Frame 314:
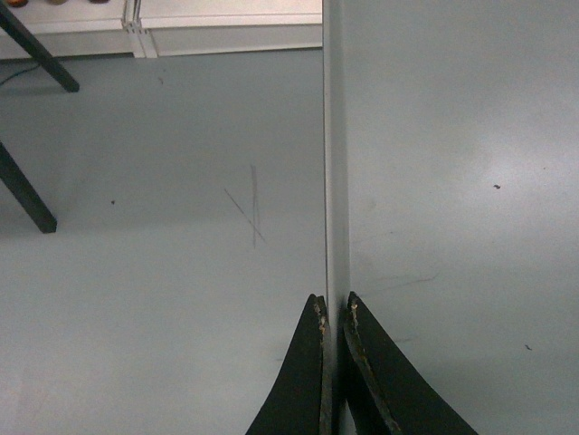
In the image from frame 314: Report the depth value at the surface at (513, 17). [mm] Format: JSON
{"answer_mm": 136}
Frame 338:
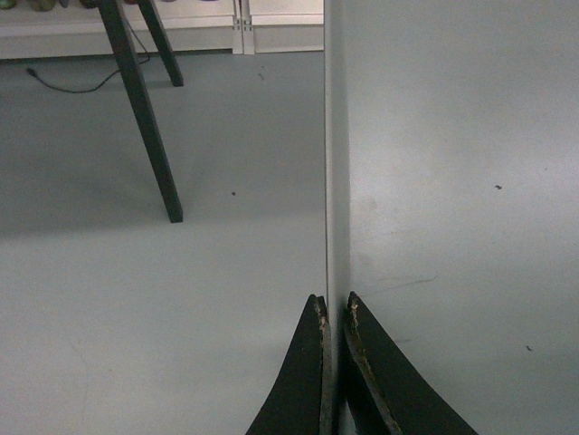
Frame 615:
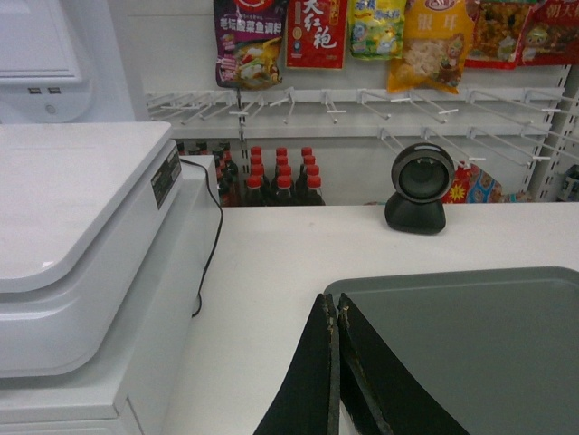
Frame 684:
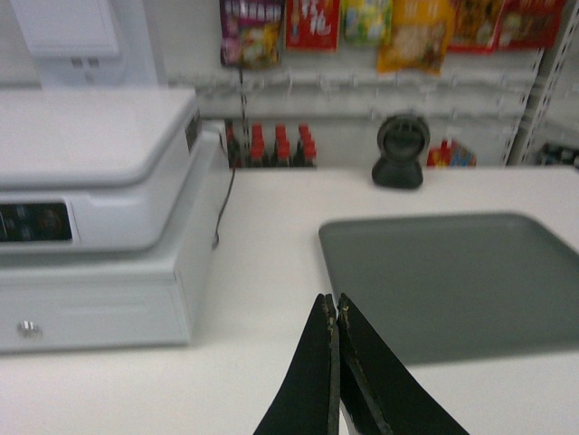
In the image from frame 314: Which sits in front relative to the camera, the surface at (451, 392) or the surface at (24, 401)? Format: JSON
{"answer": "surface at (451, 392)"}
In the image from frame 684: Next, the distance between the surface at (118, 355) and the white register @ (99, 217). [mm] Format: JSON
{"answer_mm": 155}
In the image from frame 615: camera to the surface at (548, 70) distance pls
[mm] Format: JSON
{"answer_mm": 972}
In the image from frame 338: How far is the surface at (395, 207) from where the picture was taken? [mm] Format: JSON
{"answer_mm": 112}
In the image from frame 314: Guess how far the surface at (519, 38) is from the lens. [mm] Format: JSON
{"answer_mm": 131}
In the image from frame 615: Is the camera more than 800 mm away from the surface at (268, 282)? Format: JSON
{"answer": false}
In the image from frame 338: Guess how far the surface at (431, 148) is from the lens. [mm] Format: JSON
{"answer_mm": 123}
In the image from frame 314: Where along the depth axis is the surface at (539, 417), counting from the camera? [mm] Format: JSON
{"answer_mm": 98}
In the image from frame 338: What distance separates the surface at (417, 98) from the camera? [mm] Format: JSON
{"answer_mm": 127}
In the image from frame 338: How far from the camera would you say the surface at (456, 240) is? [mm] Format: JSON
{"answer_mm": 111}
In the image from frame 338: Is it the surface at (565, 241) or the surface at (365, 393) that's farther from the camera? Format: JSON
{"answer": "surface at (565, 241)"}
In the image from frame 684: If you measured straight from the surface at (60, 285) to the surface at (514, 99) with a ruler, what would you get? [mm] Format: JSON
{"answer_mm": 1275}
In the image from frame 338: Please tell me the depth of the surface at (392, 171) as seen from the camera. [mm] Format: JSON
{"answer_mm": 119}
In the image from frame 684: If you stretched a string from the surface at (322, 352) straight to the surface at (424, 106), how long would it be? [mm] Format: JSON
{"answer_mm": 1181}
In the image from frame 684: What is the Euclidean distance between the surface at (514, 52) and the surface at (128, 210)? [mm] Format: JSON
{"answer_mm": 1183}
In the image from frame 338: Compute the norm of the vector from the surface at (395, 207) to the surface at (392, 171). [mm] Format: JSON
{"answer_mm": 13}
